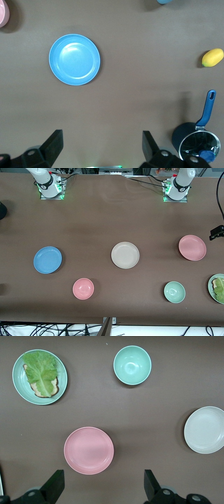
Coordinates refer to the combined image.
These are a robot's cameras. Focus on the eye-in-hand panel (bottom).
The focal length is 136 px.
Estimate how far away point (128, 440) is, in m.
0.564
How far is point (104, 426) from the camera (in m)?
0.554
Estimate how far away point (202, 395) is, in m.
0.551
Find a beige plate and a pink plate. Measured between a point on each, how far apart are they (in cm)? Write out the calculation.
Beige plate: pixel (206, 430), depth ≈ 56.4 cm
Pink plate: pixel (89, 450), depth ≈ 56.3 cm
Gap across the image ≈ 49.6 cm
Depth gap = 56.4 - 56.3 = 0.1 cm
Total distance = √(gap across the image² + depth gap²) = √(49.6² + 0.1²) = 49.6 cm
